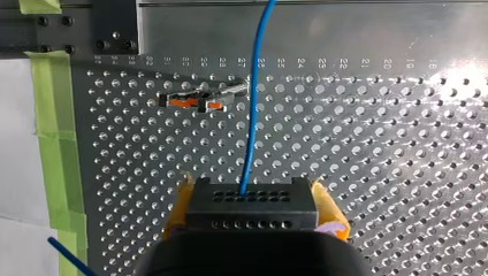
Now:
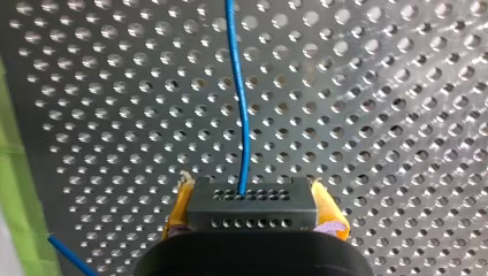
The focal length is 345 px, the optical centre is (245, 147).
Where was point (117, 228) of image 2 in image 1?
out of view
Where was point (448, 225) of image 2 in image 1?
out of view
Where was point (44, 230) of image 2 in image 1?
out of view
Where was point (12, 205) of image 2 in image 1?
out of view
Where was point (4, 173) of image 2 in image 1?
out of view
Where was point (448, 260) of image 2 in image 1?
out of view
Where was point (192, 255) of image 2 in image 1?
on the gripper
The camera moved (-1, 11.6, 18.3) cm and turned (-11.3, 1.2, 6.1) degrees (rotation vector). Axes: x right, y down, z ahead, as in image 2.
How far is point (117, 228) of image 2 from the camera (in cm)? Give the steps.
Match in image 1: out of view, so can't triangulate
Depth by eye ~ 32.2 cm
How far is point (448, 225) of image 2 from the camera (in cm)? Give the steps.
Match in image 1: out of view, so can't triangulate
Depth by eye ~ 27.6 cm
